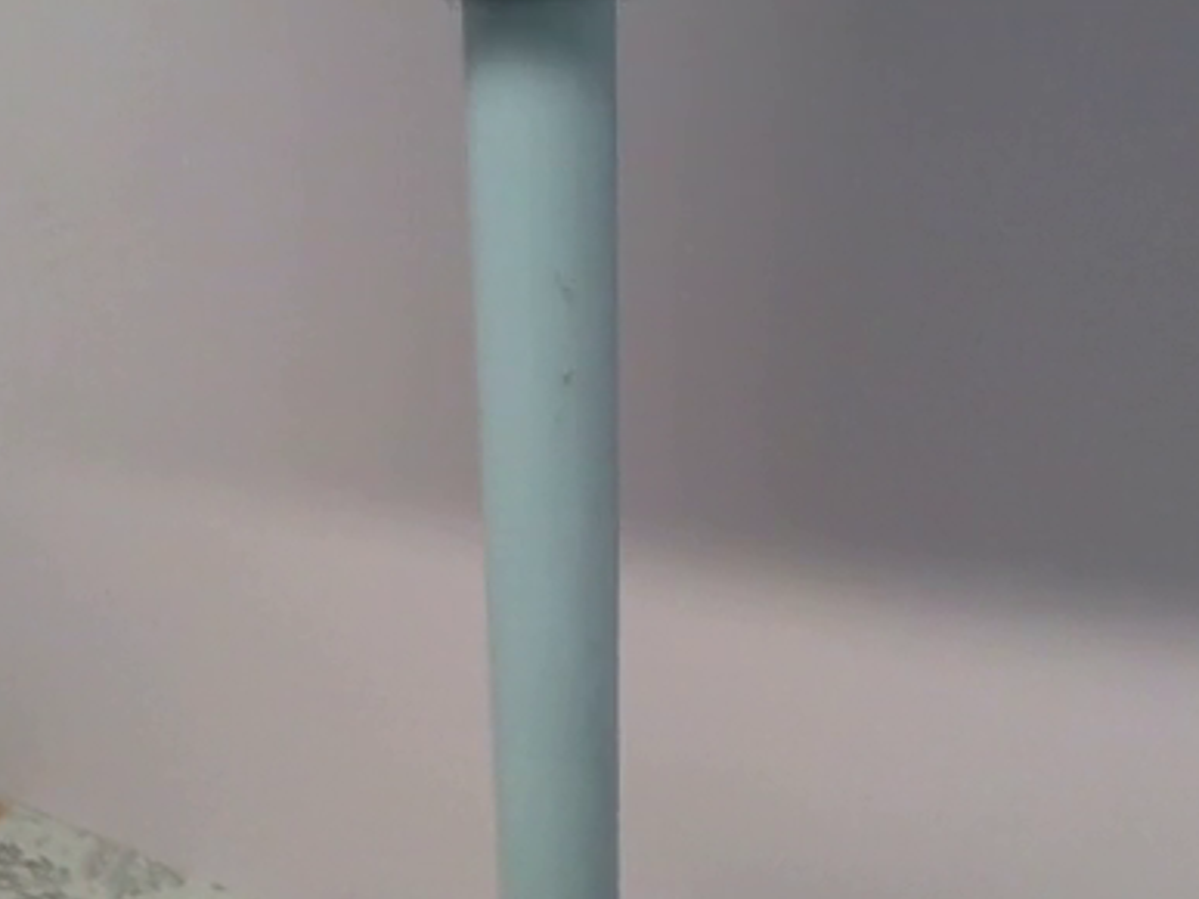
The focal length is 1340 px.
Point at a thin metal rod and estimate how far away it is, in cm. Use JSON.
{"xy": [537, 35], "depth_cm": 14.8}
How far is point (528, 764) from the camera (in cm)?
18.7
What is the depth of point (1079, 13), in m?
0.361
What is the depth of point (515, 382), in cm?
16.5
